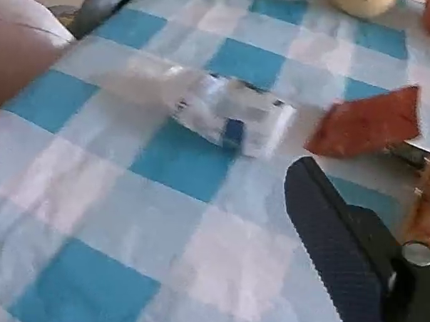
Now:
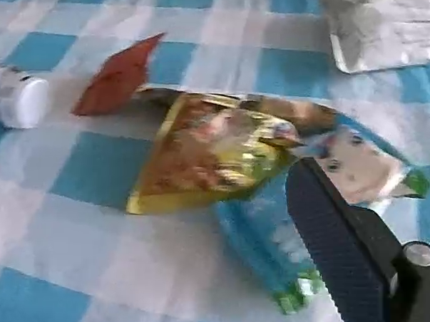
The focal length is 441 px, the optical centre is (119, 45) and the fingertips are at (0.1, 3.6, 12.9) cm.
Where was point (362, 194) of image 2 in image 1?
out of view
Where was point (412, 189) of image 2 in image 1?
out of view
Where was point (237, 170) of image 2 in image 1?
out of view
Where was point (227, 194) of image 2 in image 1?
out of view
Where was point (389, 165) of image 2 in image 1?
out of view
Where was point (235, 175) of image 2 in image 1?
out of view
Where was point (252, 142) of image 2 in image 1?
out of view
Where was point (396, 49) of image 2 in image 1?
out of view
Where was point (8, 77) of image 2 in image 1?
[244, 94]
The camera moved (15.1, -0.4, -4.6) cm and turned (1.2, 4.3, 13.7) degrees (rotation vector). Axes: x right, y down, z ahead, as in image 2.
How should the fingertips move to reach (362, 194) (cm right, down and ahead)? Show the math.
Match in image 1: out of view, so can't triangulate
Depth by eye ≈ 18.4 cm
Right of the camera ≈ 11.9 cm
Down from the camera ≈ 7.4 cm
From the fingertips = (right, down, depth) - fingertips = (11.9, 7.4, 18.4) - (0.1, 3.6, 12.9) = (11.8, 3.8, 5.5) cm
Between the fingers? no
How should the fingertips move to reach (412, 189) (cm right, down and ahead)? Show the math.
Match in image 1: out of view, so can't triangulate
Depth by eye ≈ 18.1 cm
Right of the camera ≈ 15.1 cm
Down from the camera ≈ 7.5 cm
From the fingertips = (right, down, depth) - fingertips = (15.1, 7.5, 18.1) - (0.1, 3.6, 12.9) = (15.0, 3.9, 5.2) cm
Between the fingers? no
